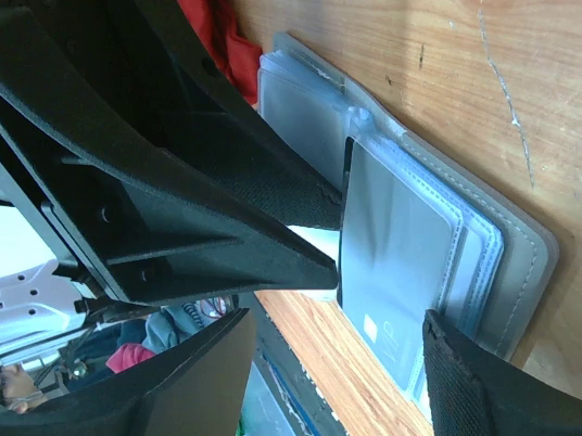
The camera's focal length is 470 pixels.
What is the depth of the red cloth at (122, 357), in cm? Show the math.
Real size ≈ 8.5 cm
Endpoints: (106, 365), (144, 347)
Size in pixels = √((144 - 106)² + (365 - 347)²) = 42 px
Distance = focal length · real size / size in pixels = 470 · 8.5 / 42 = 95.1 cm
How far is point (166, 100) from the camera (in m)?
0.172
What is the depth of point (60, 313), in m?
0.442
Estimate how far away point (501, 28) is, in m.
0.104
